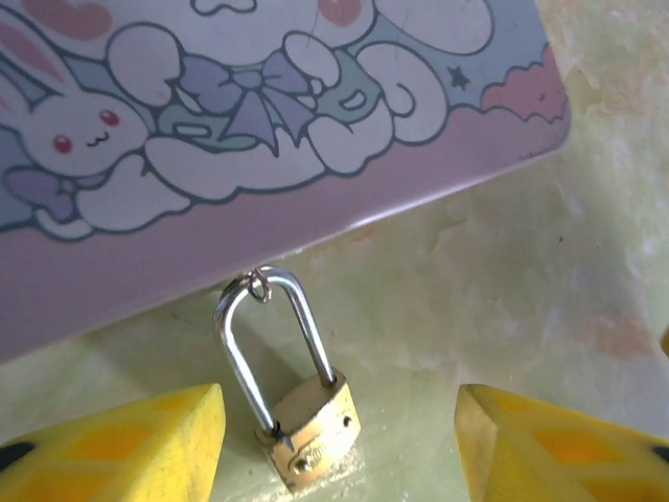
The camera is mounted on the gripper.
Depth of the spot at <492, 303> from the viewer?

Roughly 0.186 m.

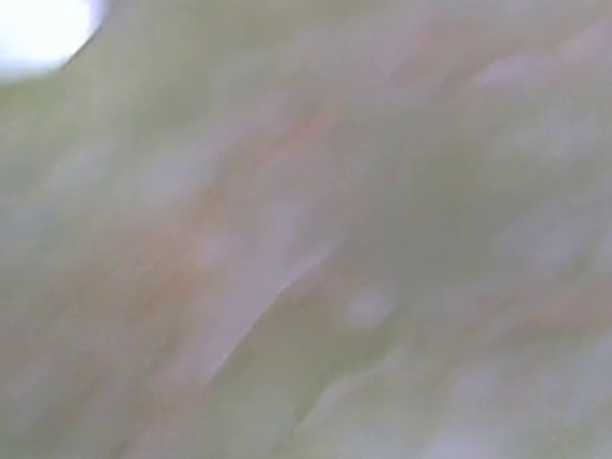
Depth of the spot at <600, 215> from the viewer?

Roughly 0.208 m.

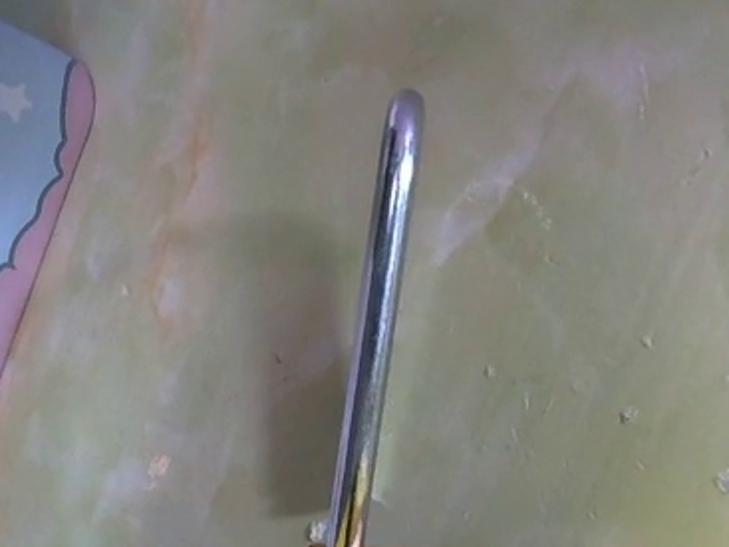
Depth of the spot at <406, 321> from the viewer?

Roughly 0.110 m.

